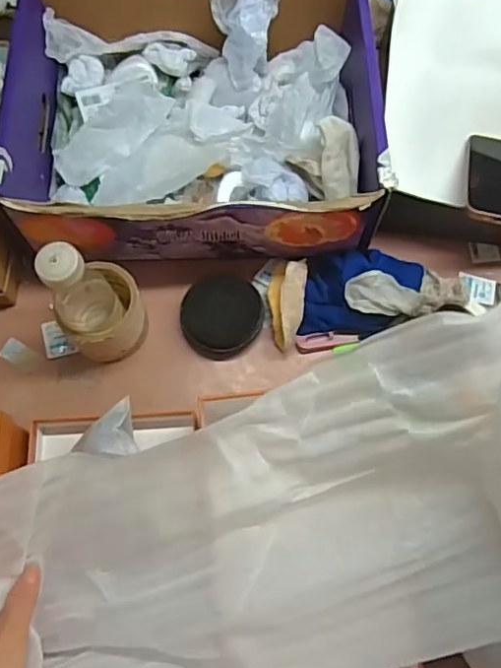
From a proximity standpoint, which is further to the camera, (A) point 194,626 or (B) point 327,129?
(B) point 327,129

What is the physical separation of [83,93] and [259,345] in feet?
1.279

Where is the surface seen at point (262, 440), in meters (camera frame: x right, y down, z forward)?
(0.009, 0.079, 0.451)

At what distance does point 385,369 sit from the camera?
421 millimetres

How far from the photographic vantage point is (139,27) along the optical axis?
0.756 meters

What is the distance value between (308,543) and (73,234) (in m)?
0.423

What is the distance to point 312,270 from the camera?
0.718 metres

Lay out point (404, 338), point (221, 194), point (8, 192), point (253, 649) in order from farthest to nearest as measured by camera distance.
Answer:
point (221, 194) → point (8, 192) → point (253, 649) → point (404, 338)

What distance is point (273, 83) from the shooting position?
0.745 metres

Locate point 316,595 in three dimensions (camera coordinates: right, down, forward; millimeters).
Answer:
(49, 195, 458)

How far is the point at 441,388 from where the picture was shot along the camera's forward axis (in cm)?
40.8

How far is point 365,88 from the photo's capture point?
0.651 meters

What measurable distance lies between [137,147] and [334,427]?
0.481m

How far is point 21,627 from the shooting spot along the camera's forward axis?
1.443 ft

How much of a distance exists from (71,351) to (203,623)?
34.2 cm

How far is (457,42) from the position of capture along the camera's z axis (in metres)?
0.745

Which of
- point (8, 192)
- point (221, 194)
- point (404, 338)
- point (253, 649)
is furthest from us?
point (221, 194)

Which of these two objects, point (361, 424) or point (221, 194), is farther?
point (221, 194)

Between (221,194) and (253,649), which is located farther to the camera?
(221,194)

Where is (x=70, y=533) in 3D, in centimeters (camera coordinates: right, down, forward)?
(-14.7, 16.2, 50.0)

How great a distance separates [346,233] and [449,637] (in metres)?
0.398

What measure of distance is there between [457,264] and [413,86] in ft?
0.759

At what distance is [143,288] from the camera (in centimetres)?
70.7
